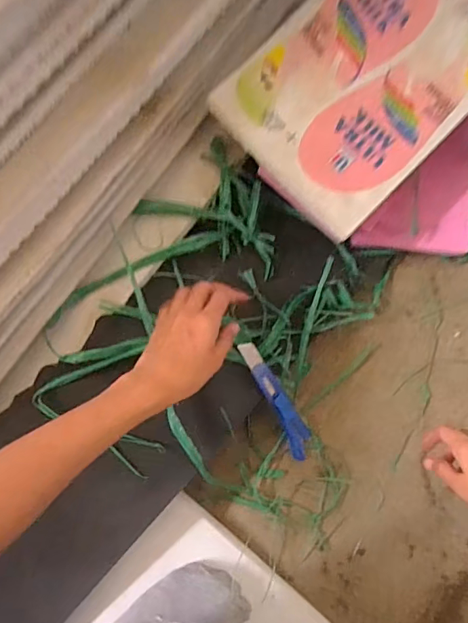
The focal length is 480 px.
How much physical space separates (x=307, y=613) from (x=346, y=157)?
49.2 cm

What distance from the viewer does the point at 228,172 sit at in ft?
1.797

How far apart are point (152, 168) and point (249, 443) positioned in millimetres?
321

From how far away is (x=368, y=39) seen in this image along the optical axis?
54.3 centimetres

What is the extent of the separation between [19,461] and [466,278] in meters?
0.539

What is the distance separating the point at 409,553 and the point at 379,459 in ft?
0.376

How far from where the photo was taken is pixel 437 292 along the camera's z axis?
601 millimetres

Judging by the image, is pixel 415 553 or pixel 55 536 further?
pixel 415 553

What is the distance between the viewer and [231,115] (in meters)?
0.512

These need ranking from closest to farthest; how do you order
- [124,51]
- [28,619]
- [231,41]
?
[28,619] → [124,51] → [231,41]

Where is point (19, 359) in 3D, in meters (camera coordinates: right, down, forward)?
(-0.228, 0.053, 0.498)

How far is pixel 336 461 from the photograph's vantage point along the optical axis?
0.550 m

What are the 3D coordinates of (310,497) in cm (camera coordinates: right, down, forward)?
(9.1, 22.1, 53.8)

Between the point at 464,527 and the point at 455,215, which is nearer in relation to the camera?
the point at 464,527

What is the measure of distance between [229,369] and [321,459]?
0.155 meters

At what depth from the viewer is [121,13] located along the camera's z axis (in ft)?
1.599

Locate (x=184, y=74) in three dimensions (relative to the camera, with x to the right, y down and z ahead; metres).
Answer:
(-0.050, -0.231, 0.521)

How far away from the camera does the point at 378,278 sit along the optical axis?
1.938ft

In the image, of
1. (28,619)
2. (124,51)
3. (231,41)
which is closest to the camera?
(28,619)

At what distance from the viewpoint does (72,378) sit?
1.564 feet

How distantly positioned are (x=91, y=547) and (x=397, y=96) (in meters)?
0.562

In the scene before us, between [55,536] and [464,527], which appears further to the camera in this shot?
[464,527]

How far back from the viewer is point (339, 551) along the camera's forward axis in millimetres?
524
